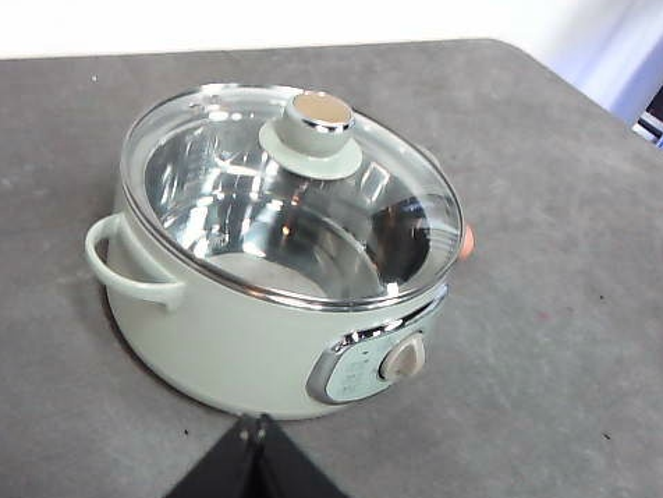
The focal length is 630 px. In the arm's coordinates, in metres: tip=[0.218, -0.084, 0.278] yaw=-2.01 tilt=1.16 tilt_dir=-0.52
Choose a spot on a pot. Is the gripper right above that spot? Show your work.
Pot: pixel (272, 251)
Spot straight below the gripper: below the image
Gap right in the image ≈ 0.061 m
Gap up in the image ≈ 0.354 m
Image right, in the arm's axes = (cos(yaw), sin(yaw)) = (cos(-2.01), sin(-2.01)) = (-0.425, -0.905)
Image up, in the arm's axes = (-sin(yaw), cos(yaw)) = (0.905, -0.425)
Move = gap right × image right + gap up × image up = 0.061 × (-0.425, -0.905) + 0.354 × (0.905, -0.425) = (0.294, -0.206) m
Goal = tip + move = (0.218, -0.084) + (0.294, -0.206) = (0.512, -0.290) m
Distance to move = √(0.294² + (-0.206)²) = 0.359 m
Lined up (within 0.02 m)? 0.359 ≥ 0.02, so no
